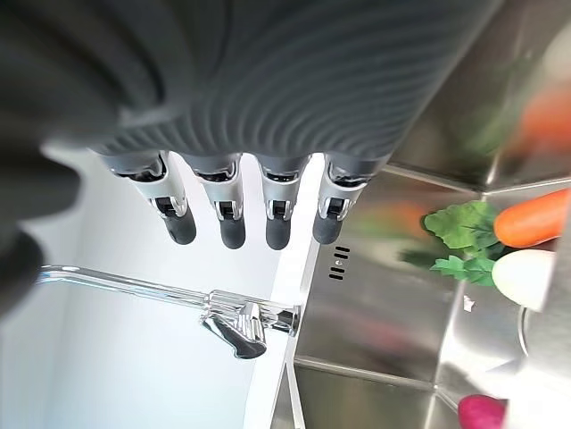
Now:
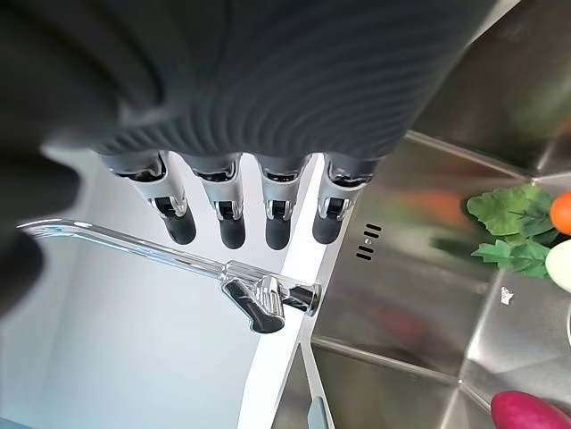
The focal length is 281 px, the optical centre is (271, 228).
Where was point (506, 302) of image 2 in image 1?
[468, 309]
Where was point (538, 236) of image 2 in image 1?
[489, 248]
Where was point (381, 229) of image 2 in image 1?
[349, 250]
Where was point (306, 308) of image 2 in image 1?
[288, 329]
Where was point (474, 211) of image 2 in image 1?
[431, 227]
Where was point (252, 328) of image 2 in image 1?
[236, 355]
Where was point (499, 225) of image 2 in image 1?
[454, 239]
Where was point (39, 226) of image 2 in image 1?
hidden
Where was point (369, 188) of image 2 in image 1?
hidden
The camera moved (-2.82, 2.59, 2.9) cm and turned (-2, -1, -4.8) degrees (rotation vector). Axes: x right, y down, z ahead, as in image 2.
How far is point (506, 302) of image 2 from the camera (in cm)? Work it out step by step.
Same point in image 1: (468, 309)
Lens distortion: small
Without the rotation = (468, 309) rotated by (2, 1, 4.8) degrees = (466, 316)
Disparity in x = 466 - 506 = -40 px
Pixels from centre = 466 - 271 = 195 px
Depth = (focal length * move right - pixels from centre * move ahead) / disparity = (281 * (-2.82) - 195 * 2.9) / (-40) = (-792.42 - 565.5) / (-40) = -1357.92 / (-40) = 33.9 cm
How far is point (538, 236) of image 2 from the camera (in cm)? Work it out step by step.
Same point in image 1: (489, 248)
Lens distortion: small
Without the rotation = (489, 248) rotated by (2, 1, 4.8) degrees = (494, 257)
Disparity in x = 494 - 538 = -44 px
Pixels from centre = 494 - 271 = 223 px
Depth = (focal length * move right - pixels from centre * move ahead) / disparity = (281 * (-2.82) - 223 * 2.9) / (-44) = (-792.42 - 646.7) / (-44) = -1439.12 / (-44) = 32.7 cm
